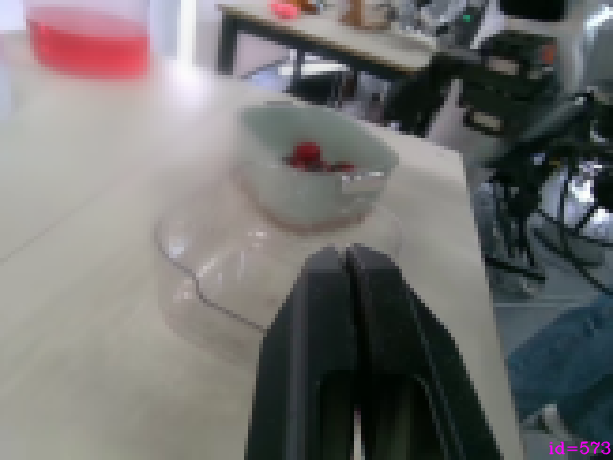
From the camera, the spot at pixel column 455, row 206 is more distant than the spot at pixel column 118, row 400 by twenty-nine centimetres.
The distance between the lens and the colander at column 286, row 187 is thirty-three centimetres.
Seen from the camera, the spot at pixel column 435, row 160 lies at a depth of sixty-five centimetres.
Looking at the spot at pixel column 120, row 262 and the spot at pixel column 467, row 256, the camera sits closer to the spot at pixel column 120, row 262.
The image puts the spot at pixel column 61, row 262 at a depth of twenty-eight centimetres.
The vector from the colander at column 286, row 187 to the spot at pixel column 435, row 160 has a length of forty-one centimetres.
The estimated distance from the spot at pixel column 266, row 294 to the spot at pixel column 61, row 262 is sixteen centimetres.
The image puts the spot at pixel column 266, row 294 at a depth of thirty centimetres.
